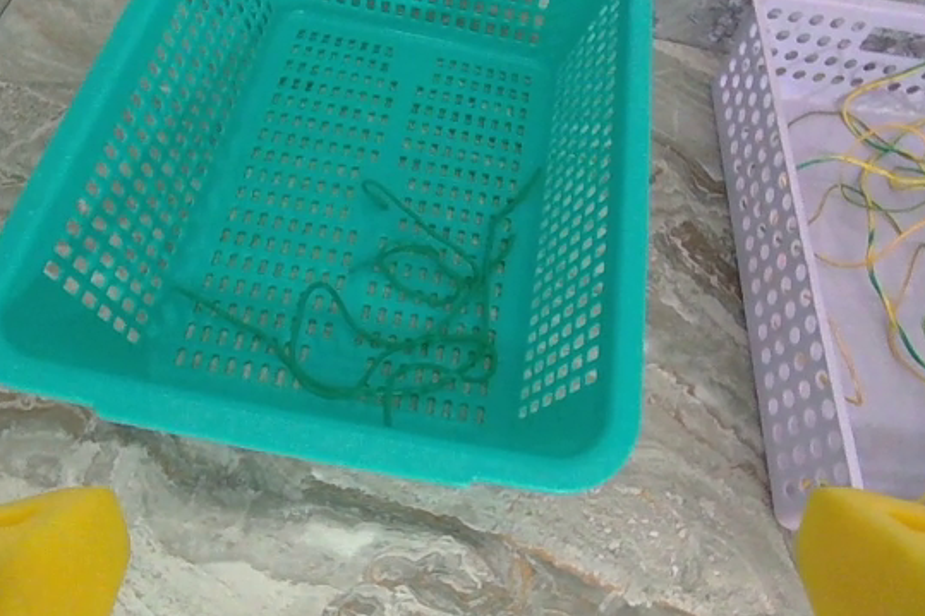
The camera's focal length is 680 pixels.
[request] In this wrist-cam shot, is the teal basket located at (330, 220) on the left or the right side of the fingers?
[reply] left
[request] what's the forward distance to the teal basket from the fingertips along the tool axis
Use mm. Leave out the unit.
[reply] 308
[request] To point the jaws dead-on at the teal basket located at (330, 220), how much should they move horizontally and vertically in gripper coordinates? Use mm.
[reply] left by 77, down by 73
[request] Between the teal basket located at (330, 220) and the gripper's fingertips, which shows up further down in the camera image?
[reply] the gripper's fingertips
